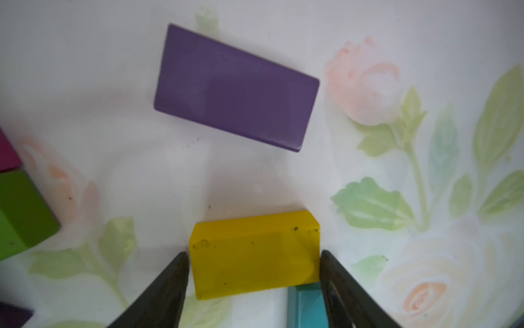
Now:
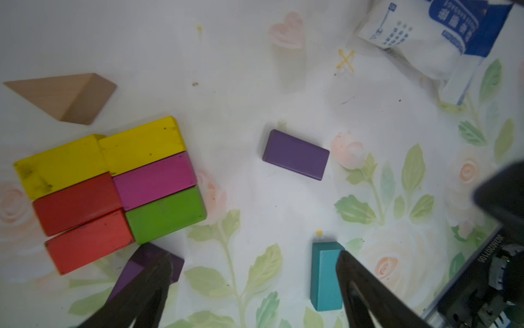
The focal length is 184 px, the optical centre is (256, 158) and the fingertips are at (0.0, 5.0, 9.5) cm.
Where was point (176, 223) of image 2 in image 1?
out of view
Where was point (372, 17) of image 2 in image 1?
out of view
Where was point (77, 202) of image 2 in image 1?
out of view
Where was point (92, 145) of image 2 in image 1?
out of view
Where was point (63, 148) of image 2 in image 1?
out of view
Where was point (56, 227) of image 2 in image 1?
out of view
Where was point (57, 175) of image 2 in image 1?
out of view
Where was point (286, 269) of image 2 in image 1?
[241, 315]
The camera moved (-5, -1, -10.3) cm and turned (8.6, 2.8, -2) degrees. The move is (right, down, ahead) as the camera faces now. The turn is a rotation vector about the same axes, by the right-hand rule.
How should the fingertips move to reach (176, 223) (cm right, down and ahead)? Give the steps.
Same point in image 1: out of view, so can't triangulate
Estimated depth ≈ 16.3 cm
Right of the camera ≈ -7.0 cm
Down from the camera ≈ 5.4 cm
From the fingertips = (right, down, depth) - fingertips = (-7.0, 5.4, 16.3) - (0.0, 5.0, 9.5) = (-7.0, 0.4, 6.8) cm
Between the fingers? no
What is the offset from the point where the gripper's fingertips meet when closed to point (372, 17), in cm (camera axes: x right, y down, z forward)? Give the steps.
Same point in image 1: out of view, so can't triangulate
Estimated depth ≈ 17.8 cm
Right of the camera ≈ 11.3 cm
Down from the camera ≈ -12.9 cm
From the fingertips = (right, down, depth) - fingertips = (11.3, -12.9, 17.8) - (0.0, 5.0, 9.5) = (11.3, -17.9, 8.3) cm
Between the fingers? no
